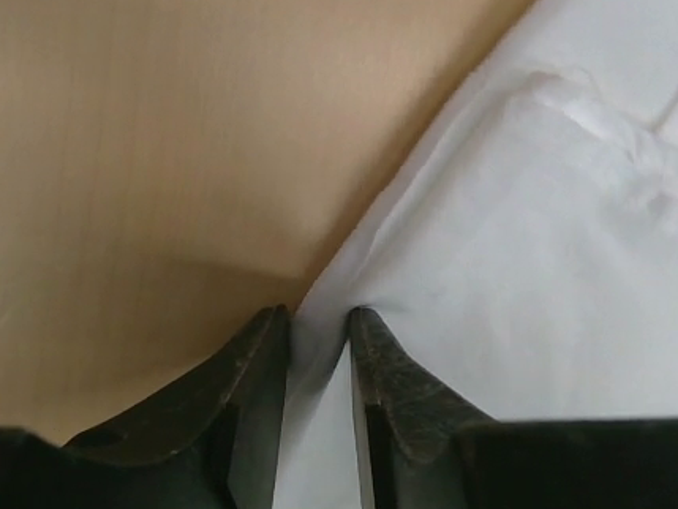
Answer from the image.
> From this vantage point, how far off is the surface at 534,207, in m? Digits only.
0.155
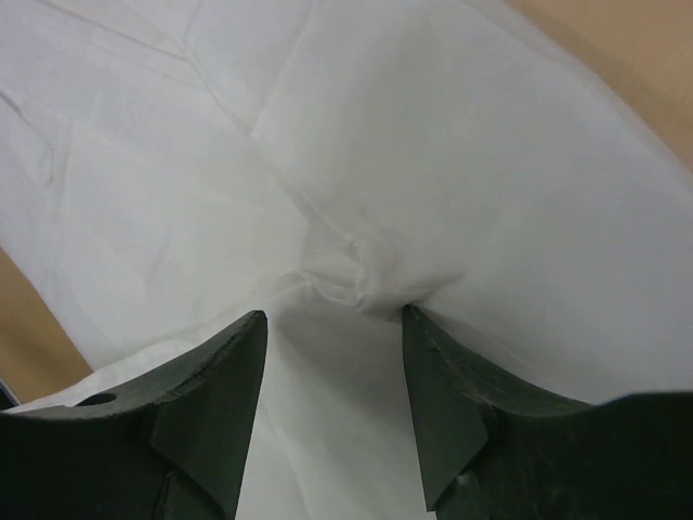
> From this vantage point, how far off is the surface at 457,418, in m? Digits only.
0.078
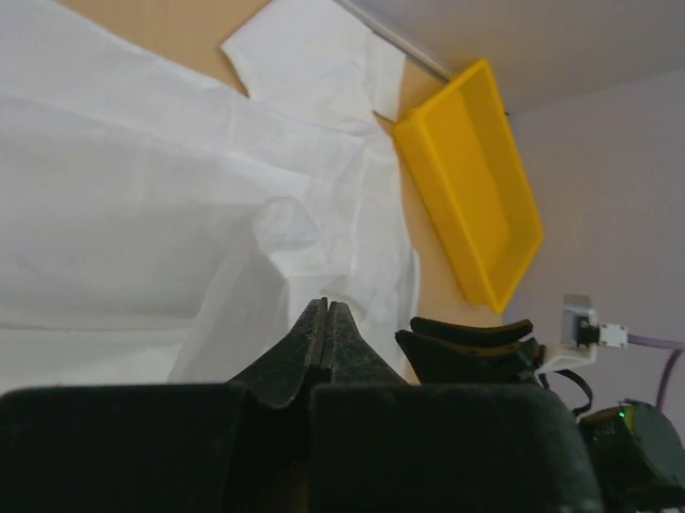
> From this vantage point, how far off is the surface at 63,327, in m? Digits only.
0.335
